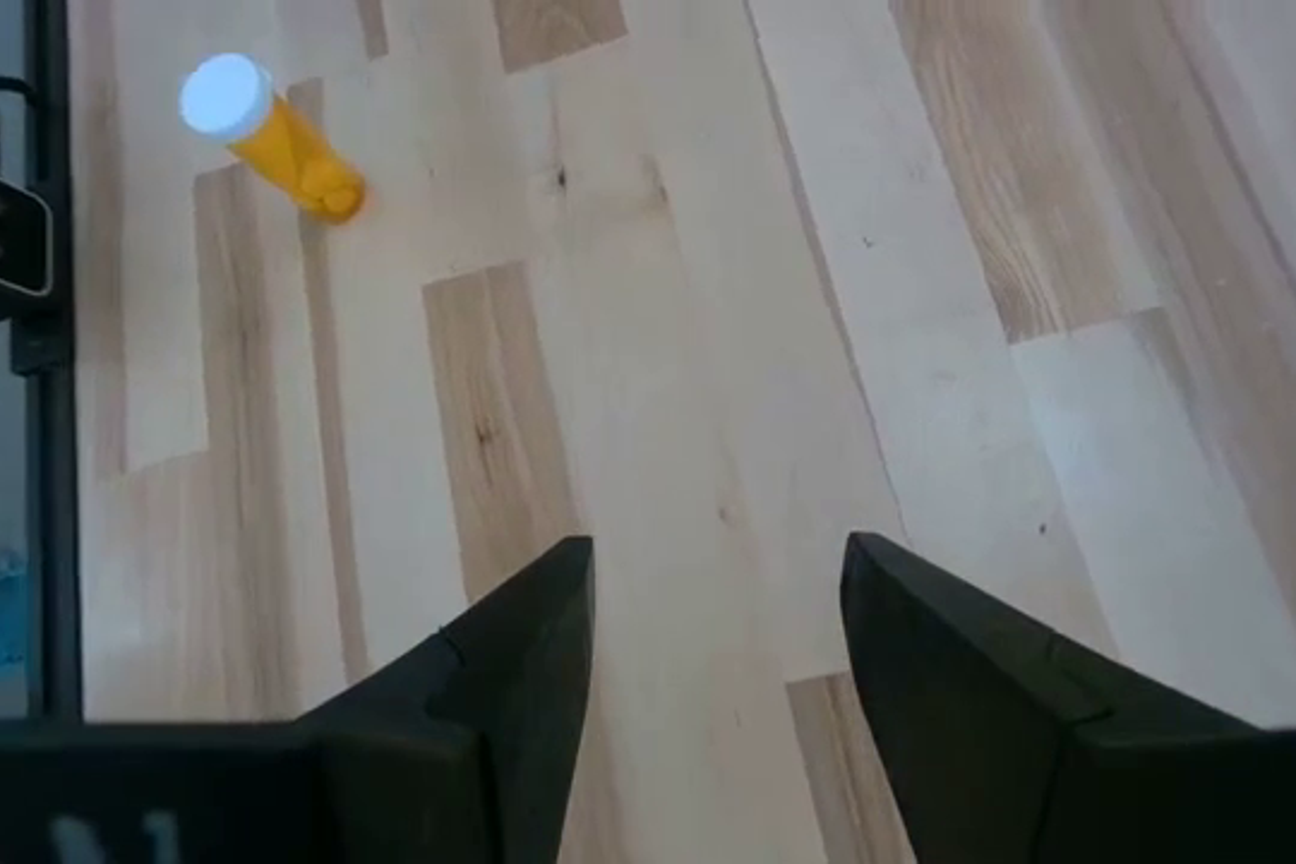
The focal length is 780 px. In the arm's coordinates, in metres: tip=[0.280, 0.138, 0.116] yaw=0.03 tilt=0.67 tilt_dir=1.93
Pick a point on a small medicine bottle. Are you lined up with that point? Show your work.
Small medicine bottle: pixel (236, 109)
Going straight down, the gripper lands at: (793, 611)
Gap right in the image ~ -0.146 m
Gap up in the image ~ 0.140 m
Image right, in the arm's axes = (cos(yaw), sin(yaw)) = (cos(0.03), sin(0.03)) = (1.000, 0.030)
Image up, in the arm's axes = (-sin(yaw), cos(yaw)) = (-0.030, 1.000)
Move = gap right * image right + gap up * image up = -0.146 * (1.000, 0.030) + 0.140 * (-0.030, 1.000) = (-0.150, 0.136) m
Goal = tip + move = (0.280, 0.138) + (-0.150, 0.136) = (0.130, 0.274) m
Distance to move = sqrt((-0.150)**2 + 0.136**2) = 0.202 m
Lined up (within 0.02 m)? 0.202 >= 0.02, so no
